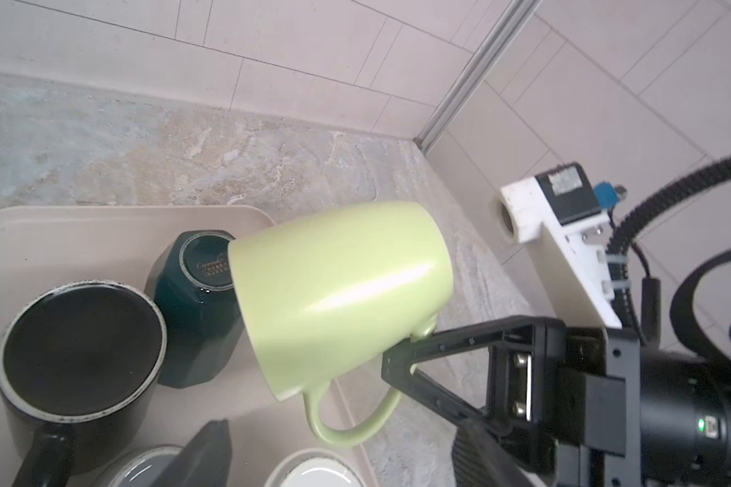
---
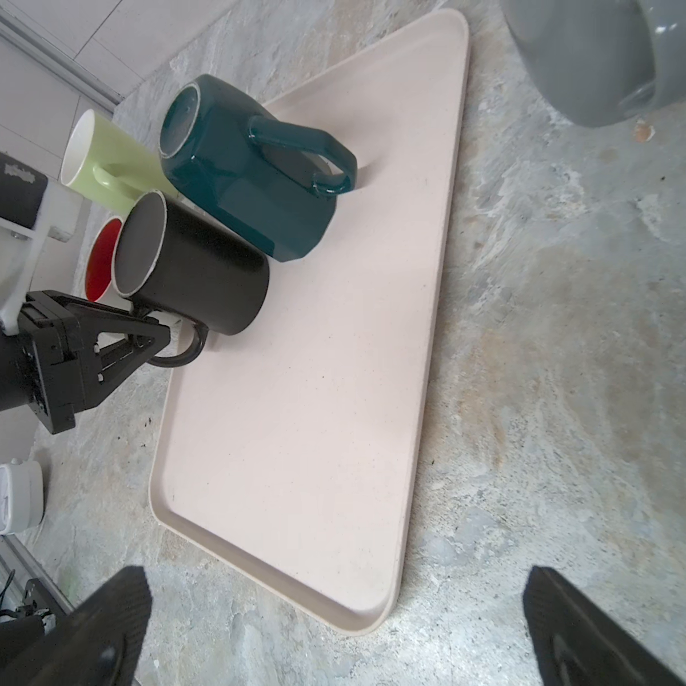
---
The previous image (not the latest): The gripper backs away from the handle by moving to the right.
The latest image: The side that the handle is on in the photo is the left.
